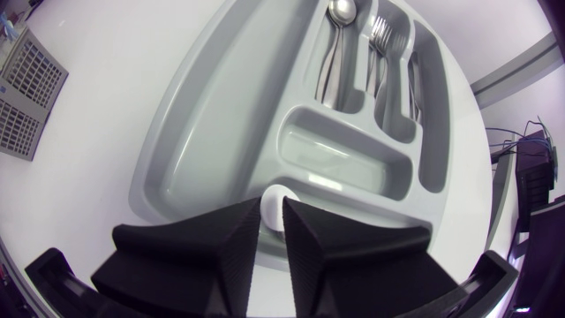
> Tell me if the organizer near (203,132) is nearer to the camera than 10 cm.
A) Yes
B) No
B
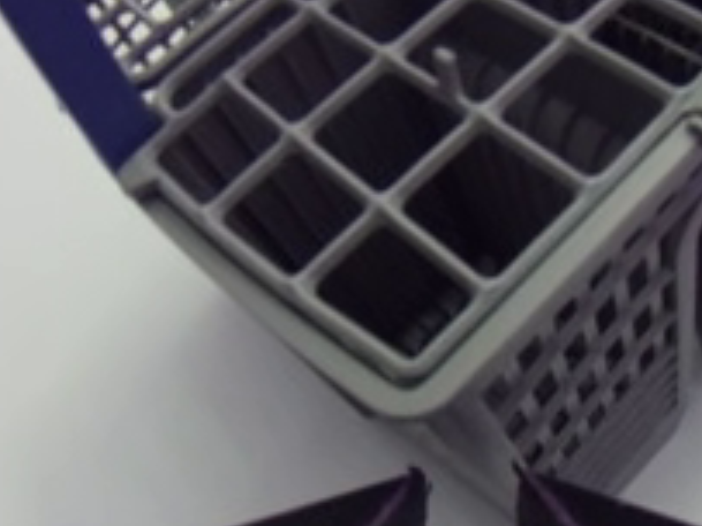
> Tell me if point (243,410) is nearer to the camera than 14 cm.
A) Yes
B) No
B
